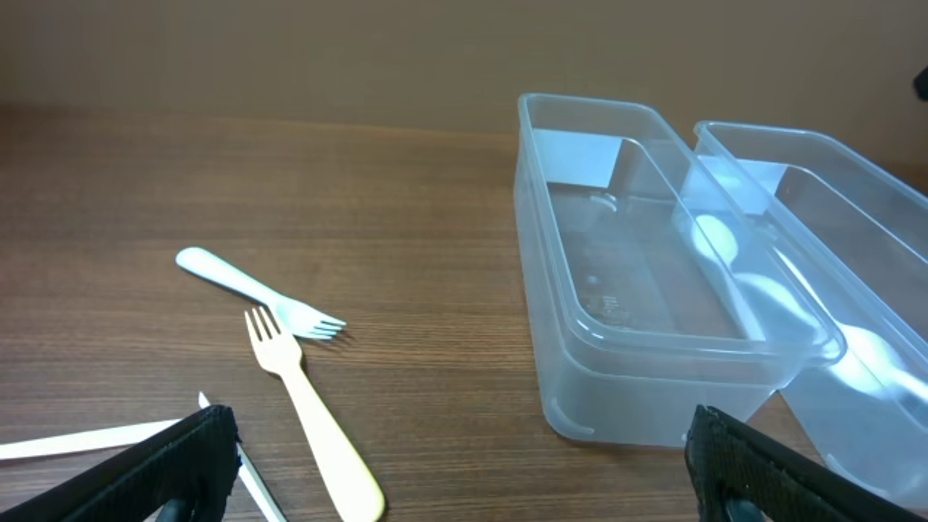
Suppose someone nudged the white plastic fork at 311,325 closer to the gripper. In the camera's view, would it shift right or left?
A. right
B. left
A. right
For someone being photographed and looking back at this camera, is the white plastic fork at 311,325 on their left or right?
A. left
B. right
B. right
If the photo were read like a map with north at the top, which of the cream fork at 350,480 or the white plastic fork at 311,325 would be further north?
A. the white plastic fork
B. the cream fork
A. the white plastic fork
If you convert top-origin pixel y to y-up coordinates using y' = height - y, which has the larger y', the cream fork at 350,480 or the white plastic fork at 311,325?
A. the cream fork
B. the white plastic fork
B. the white plastic fork
